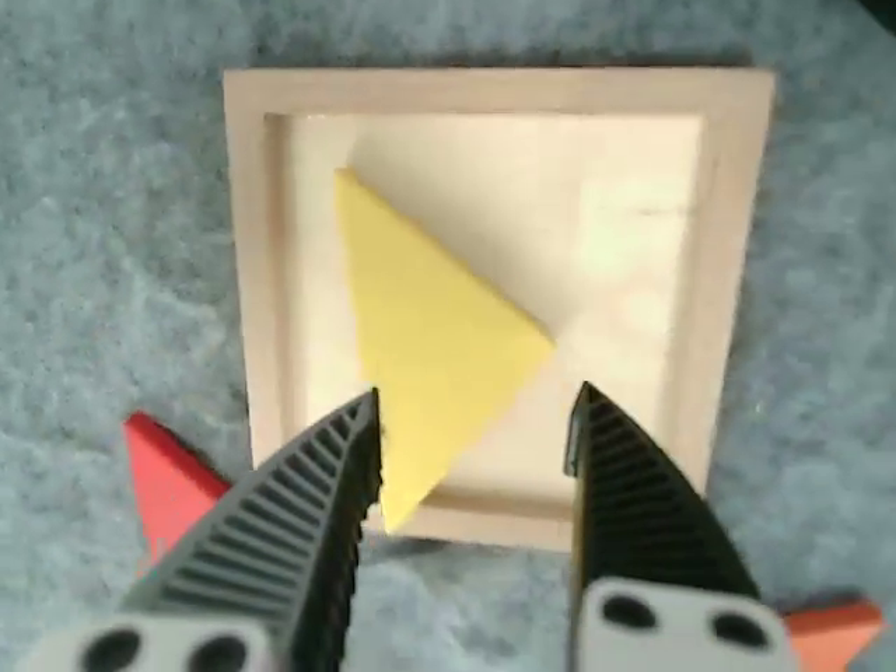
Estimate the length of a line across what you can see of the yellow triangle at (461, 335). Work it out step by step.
Physical span: about 4.5 cm
Opposite edges: (358, 351), (539, 323)
Apparent span = sqrt((539 - 358)^2 + (351 - 323)^2) = 183 px
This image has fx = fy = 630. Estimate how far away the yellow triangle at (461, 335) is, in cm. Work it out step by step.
Distance = focal length * physical span / apparent span = 630 * 4.5 / 183 = 15.5 cm
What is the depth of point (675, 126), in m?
0.14
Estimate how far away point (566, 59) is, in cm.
13.5
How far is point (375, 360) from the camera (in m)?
0.16
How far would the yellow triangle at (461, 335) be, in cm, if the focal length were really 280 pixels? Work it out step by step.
Distance = focal length * physical span / apparent span = 280 * 4.5 / 183 = 6.9 cm
